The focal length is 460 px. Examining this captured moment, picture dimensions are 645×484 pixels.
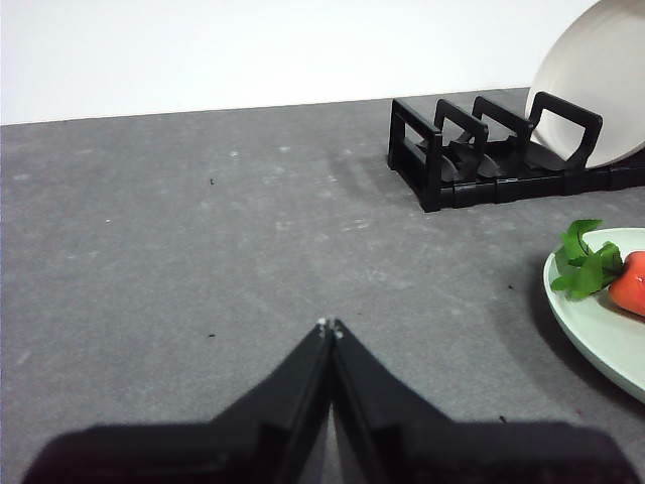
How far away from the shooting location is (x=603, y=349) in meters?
0.285

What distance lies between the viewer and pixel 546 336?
0.301m

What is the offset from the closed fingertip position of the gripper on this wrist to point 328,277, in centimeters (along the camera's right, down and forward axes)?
(-0.2, 0.0, 22.4)

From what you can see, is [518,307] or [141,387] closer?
[141,387]

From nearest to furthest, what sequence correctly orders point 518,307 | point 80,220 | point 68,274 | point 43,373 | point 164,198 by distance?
1. point 43,373
2. point 518,307
3. point 68,274
4. point 80,220
5. point 164,198

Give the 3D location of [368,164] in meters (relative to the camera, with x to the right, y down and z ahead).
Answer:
(0.045, -0.093, 0.543)

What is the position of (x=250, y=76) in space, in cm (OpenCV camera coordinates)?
(-12.7, -26.5, 73.0)

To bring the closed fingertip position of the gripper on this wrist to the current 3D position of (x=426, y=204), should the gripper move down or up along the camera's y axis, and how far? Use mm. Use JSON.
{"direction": "up", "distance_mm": 64}

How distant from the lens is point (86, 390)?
0.877 feet

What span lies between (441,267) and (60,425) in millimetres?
274

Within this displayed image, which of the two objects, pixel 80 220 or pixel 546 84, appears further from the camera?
pixel 546 84

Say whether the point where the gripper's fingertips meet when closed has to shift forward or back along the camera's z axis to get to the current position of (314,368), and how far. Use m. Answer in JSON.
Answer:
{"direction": "back", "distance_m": 0.033}

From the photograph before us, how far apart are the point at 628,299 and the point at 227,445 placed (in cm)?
32.3

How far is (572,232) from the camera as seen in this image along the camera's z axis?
1.067 feet

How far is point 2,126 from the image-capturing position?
2.202 ft

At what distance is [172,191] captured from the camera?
1.595ft

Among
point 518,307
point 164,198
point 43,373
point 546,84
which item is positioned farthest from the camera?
point 546,84

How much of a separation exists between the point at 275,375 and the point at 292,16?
2.336 ft

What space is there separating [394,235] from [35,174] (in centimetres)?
41.1

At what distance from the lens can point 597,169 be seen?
465 mm

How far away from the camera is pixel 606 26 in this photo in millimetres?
502

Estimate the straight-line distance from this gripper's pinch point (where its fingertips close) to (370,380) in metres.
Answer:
0.040

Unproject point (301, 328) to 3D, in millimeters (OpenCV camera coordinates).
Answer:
(-19, 58, 310)

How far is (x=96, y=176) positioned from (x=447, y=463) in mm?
546

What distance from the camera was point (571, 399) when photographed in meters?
0.259

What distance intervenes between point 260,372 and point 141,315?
0.103 m

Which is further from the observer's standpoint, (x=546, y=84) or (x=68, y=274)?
(x=546, y=84)
